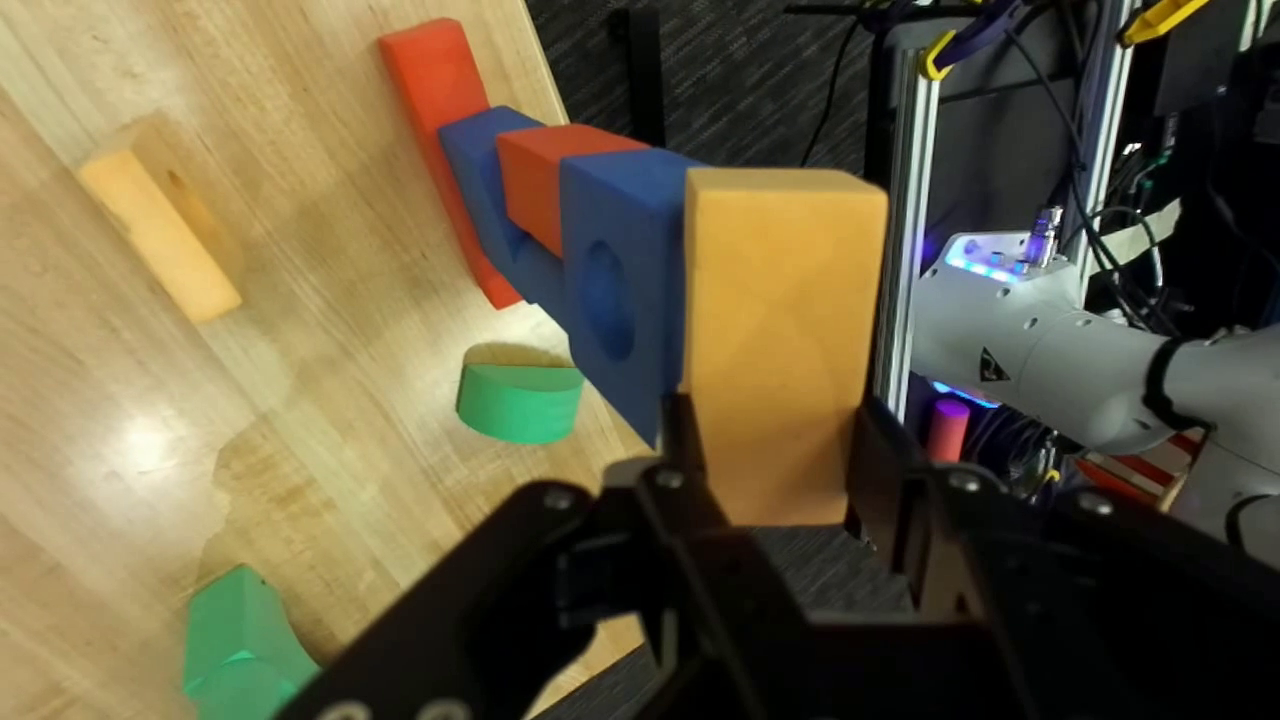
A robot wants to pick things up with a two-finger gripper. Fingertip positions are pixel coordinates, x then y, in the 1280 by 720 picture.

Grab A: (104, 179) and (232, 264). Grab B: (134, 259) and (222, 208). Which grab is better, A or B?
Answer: B

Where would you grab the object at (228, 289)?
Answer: [[119, 244], [217, 198]]

